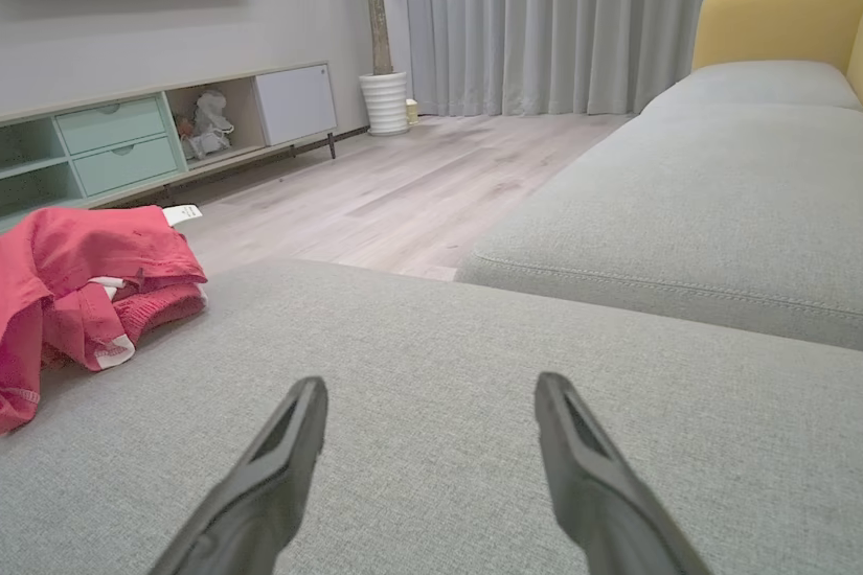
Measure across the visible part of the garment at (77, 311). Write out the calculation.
Actual span ~ 13.5 cm
Endpoints: (21, 222), (112, 367)
Span in pixels = sqrt((112 - 21)**2 + (367 - 222)**2) = 171 px
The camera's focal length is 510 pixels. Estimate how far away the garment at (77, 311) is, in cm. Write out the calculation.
Depth = focal length * actual span / span in pixels = 510 * 13.5 / 171 = 40.3 cm
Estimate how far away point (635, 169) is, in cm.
78.8
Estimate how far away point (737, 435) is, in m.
0.27
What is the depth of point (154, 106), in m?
2.06
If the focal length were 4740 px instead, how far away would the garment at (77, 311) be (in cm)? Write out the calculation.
Depth = focal length * actual span / span in pixels = 4740 * 13.5 / 171 = 374.2 cm
